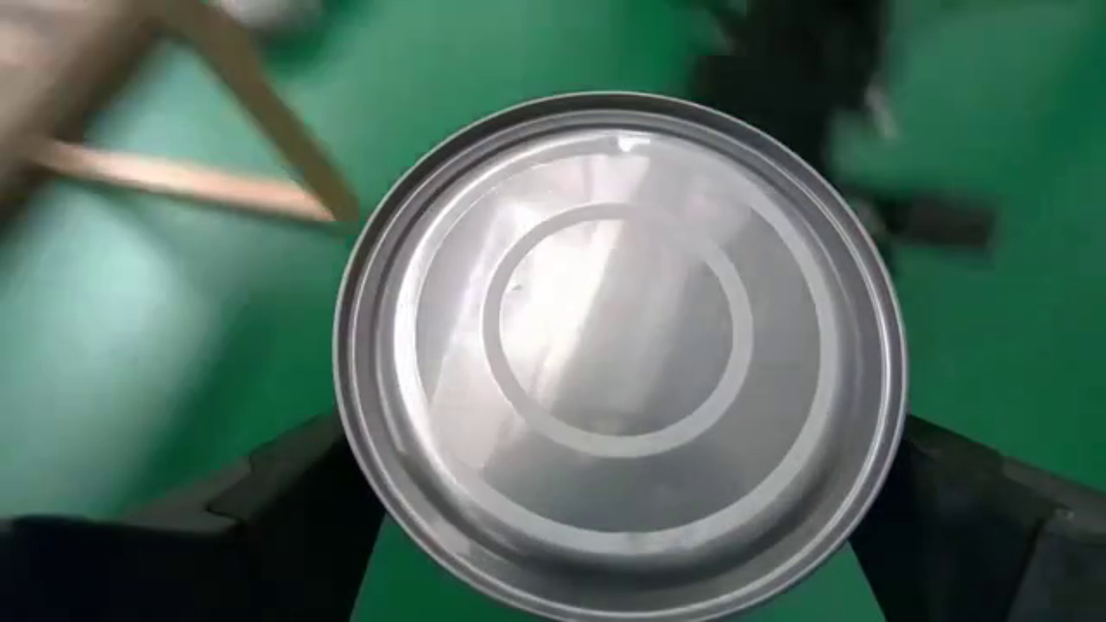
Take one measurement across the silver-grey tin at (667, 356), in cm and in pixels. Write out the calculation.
True size ≈ 8.4 cm
Edges: (336, 356), (904, 356)
Size in the image = 904 − 336 = 568 px
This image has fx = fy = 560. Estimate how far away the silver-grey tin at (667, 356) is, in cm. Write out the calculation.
Depth = focal length × true size / size in the image = 560 × 8.4 / 568 = 8.3 cm
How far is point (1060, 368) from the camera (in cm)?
23.6
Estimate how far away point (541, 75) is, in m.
0.366
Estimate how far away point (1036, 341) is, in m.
0.243
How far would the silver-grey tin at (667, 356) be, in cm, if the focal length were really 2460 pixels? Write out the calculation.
Depth = focal length × true size / size in the image = 2460 × 8.4 / 568 = 36.4 cm
